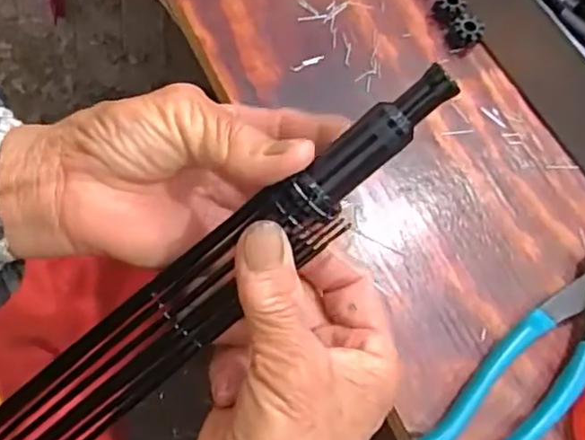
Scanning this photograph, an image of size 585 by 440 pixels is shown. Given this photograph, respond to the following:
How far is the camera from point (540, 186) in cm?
38.0

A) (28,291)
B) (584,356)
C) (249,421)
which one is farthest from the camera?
(28,291)

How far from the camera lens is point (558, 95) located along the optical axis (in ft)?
1.32

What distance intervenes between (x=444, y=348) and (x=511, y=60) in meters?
0.19

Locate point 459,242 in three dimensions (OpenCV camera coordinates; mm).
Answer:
(88, 13, 349)

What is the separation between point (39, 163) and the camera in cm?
24.4

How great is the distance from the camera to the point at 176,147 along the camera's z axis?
23.8cm

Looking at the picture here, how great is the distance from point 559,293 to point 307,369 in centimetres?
17.6

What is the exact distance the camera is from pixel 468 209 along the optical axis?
0.36m

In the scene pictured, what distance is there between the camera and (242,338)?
0.27 meters

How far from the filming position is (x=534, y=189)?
1.242ft

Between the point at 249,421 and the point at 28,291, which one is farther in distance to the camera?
the point at 28,291

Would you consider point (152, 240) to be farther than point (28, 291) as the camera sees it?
No

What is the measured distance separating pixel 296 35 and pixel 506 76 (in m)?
0.13

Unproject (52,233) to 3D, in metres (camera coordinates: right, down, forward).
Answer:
(-0.099, 0.006, 0.249)

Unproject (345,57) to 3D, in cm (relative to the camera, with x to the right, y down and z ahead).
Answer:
(3.1, -9.8, 39.6)

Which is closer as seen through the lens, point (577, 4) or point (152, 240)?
point (152, 240)

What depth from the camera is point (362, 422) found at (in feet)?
0.78

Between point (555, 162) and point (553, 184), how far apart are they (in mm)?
17

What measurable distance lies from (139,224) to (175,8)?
0.19m

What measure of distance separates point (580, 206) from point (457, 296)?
101mm

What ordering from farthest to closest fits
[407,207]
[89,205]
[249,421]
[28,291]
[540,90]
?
[28,291], [540,90], [407,207], [89,205], [249,421]

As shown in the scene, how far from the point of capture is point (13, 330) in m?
0.45
